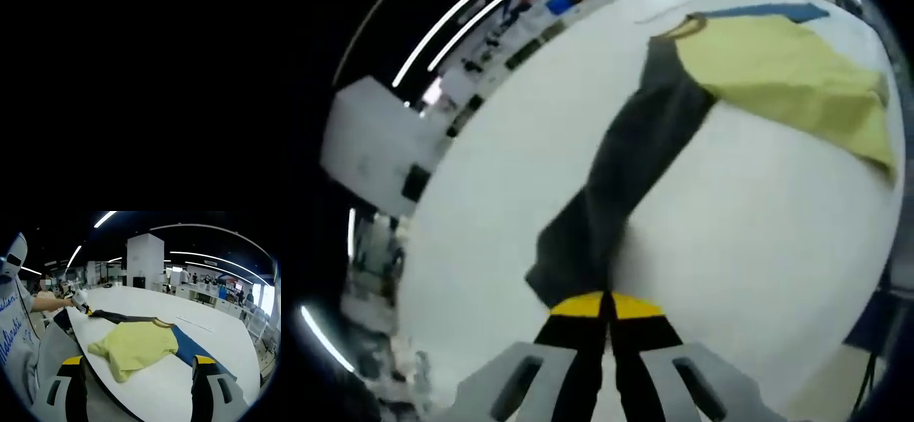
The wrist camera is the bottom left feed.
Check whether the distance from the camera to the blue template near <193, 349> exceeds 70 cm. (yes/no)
No.
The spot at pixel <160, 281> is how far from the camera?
269.1 cm.
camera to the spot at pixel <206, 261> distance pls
386.3 cm.
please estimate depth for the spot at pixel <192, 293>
233.7 cm.
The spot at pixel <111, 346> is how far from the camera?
31.7 cm.
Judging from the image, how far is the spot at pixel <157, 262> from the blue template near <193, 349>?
334.3 cm.
